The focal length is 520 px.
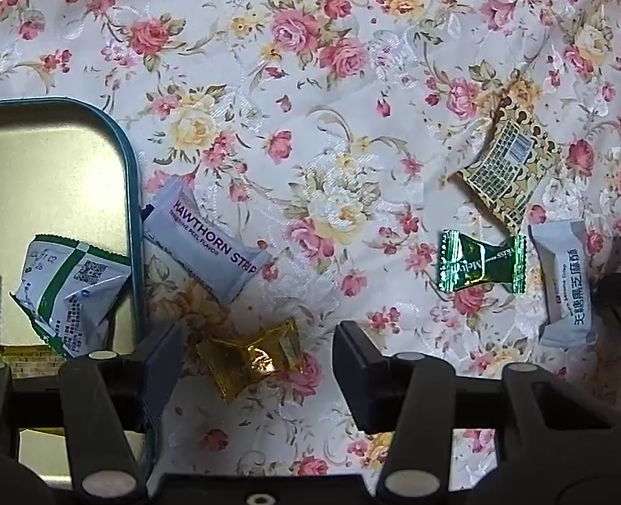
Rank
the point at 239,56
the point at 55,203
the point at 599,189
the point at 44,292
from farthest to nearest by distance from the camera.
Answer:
the point at 599,189 → the point at 239,56 → the point at 55,203 → the point at 44,292

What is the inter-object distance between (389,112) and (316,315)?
0.394 ft

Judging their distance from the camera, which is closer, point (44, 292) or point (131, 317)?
point (44, 292)

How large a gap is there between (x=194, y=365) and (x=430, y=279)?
5.39 inches

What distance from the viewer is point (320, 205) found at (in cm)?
27.4

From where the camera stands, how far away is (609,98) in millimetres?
305

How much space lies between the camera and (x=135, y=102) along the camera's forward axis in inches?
10.00

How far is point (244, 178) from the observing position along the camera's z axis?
0.873 feet

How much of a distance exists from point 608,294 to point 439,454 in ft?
0.887

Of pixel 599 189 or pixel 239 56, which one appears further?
pixel 599 189

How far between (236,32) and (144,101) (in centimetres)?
6.4

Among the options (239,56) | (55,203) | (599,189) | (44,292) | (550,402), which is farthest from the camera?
(599,189)

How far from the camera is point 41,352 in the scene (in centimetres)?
23.7

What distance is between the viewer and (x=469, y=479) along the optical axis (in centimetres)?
28.7

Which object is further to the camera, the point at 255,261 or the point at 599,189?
the point at 599,189

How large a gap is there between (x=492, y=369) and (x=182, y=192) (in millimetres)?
205

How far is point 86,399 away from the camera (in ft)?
0.269

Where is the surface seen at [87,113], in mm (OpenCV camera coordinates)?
(-108, -67, 228)

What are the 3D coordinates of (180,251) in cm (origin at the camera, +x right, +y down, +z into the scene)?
(-6.4, 0.0, 24.7)

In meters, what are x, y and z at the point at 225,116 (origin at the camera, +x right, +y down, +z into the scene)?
(-0.045, -0.072, 0.264)

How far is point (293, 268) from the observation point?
0.271m

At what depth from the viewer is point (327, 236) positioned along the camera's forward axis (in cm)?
27.5

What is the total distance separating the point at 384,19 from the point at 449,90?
0.057 metres
